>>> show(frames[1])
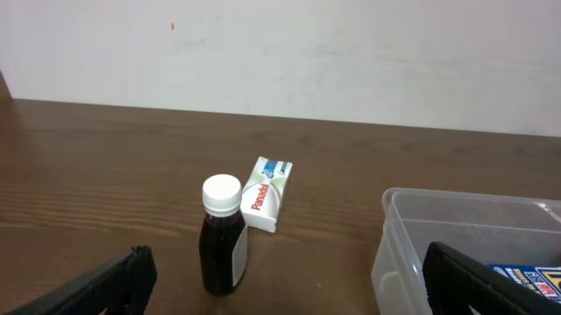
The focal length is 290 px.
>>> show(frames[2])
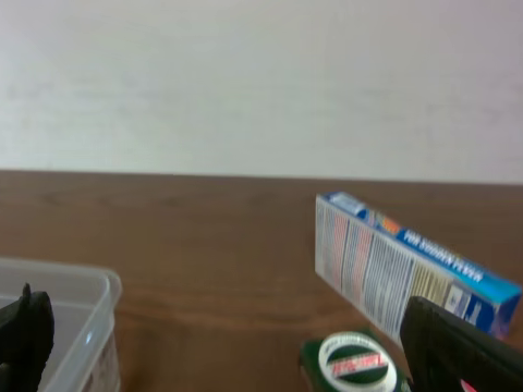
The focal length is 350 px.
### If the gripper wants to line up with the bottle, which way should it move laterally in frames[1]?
left

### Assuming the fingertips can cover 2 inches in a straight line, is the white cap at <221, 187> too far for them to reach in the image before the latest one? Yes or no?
yes

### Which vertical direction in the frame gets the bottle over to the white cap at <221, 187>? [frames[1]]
up

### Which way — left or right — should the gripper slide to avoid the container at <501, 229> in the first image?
left

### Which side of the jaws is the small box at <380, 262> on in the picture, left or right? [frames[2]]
right

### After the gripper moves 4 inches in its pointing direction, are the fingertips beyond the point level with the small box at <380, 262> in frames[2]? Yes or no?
no

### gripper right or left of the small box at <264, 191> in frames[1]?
right

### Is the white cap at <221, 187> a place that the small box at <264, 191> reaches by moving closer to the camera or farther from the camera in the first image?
closer

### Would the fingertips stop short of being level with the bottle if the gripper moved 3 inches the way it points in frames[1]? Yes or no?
yes

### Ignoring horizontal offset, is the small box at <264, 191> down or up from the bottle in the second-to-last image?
up

